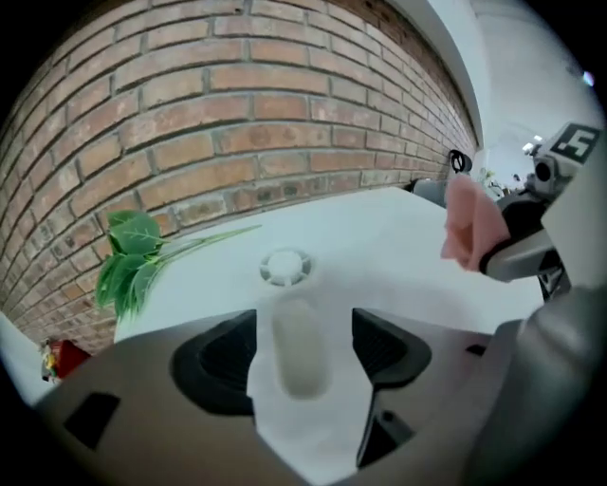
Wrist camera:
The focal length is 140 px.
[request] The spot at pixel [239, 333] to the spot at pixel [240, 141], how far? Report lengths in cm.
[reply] They're about 28.5 cm apart.
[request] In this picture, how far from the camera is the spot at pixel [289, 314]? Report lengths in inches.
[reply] 5.4 in.
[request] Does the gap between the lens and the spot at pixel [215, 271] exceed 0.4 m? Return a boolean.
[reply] false
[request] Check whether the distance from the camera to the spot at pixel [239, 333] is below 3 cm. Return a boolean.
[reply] false
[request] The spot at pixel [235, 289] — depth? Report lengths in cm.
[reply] The spot at pixel [235, 289] sits about 15.9 cm away.
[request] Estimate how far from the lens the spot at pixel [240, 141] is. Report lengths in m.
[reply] Roughly 0.215 m.
